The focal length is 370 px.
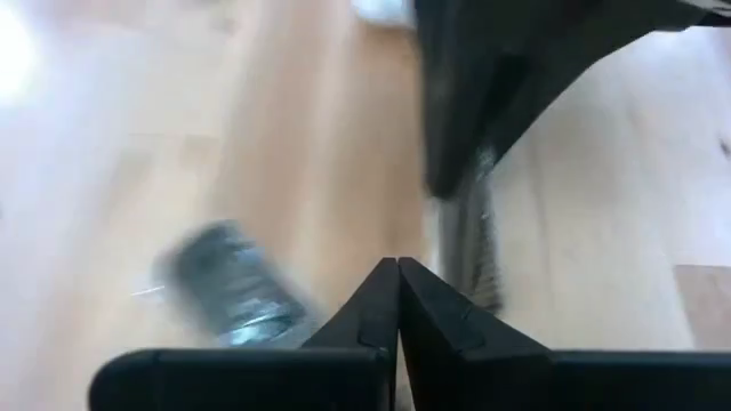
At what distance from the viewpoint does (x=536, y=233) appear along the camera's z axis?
0.444 ft

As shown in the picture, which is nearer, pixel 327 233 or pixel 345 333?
pixel 345 333

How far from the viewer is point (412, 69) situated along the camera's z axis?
0.566 ft

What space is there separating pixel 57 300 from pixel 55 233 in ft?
0.093

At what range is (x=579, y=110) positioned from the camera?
0.521 ft

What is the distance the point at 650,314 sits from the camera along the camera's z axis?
121mm

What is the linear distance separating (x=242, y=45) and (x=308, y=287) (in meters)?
0.129

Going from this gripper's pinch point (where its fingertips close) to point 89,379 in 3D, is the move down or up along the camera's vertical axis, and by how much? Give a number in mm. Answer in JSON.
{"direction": "down", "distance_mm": 37}

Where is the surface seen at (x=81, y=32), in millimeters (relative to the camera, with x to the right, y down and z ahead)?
(-152, -94, 194)

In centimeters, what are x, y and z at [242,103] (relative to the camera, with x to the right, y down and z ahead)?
(-5.7, -4.8, 16.8)

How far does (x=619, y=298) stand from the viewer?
0.124 meters

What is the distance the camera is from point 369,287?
8.3 cm

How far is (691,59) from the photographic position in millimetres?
168

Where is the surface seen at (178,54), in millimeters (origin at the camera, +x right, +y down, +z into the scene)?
(-95, -78, 184)

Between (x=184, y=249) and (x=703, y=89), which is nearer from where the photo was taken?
(x=184, y=249)

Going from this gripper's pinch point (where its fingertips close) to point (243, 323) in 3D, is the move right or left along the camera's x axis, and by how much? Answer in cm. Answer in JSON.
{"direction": "left", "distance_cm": 5.2}

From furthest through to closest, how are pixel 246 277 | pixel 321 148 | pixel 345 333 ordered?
pixel 321 148
pixel 246 277
pixel 345 333

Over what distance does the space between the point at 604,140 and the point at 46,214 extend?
9.03 inches

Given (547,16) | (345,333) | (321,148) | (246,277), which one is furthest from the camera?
(321,148)

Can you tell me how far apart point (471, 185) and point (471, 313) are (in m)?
0.065

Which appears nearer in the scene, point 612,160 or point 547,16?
point 547,16

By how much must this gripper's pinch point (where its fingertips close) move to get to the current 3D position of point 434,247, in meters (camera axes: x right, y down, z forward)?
(0.014, -0.005, 0.025)

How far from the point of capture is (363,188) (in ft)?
0.481

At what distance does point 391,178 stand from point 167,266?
3.56 inches

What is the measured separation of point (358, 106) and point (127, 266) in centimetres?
11.2

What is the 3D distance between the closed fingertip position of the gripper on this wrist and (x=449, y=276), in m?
0.026

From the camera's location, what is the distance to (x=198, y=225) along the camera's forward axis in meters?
0.142
